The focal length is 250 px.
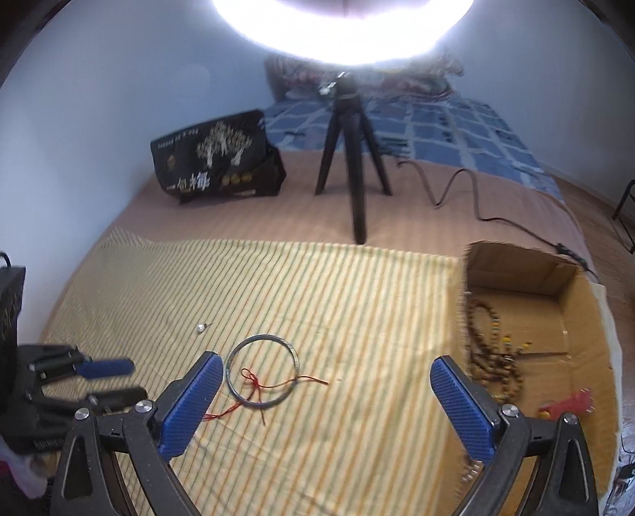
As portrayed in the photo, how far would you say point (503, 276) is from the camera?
0.22 metres

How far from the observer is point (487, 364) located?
176mm

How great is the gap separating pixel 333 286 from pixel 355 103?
20.8 cm

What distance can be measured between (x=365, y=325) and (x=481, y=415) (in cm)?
17.5

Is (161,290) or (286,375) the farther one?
(161,290)

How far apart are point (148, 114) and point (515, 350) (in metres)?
0.85

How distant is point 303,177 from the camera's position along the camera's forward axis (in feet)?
1.45

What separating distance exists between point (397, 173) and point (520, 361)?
35.7 centimetres

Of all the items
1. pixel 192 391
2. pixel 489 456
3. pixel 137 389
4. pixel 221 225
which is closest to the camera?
pixel 489 456

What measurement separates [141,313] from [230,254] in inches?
5.90

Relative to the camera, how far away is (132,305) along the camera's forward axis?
284 mm

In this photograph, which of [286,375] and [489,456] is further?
[286,375]

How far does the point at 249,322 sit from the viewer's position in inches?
9.82

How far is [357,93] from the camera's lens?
24.1 cm

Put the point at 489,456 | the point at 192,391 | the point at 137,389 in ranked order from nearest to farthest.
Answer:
the point at 489,456
the point at 192,391
the point at 137,389

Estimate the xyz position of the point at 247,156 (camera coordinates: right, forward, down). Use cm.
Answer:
(-10.8, 36.1, -15.8)

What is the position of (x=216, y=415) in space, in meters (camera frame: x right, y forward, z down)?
(-0.093, 0.184, 0.140)

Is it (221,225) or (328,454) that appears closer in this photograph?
(328,454)

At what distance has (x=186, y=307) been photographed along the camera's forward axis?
274 mm

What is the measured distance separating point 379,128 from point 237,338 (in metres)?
0.64

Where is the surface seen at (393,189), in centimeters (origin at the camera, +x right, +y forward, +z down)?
(12.1, 38.7, -11.1)

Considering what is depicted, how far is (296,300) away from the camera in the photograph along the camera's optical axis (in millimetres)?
262

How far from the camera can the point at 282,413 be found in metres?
0.18
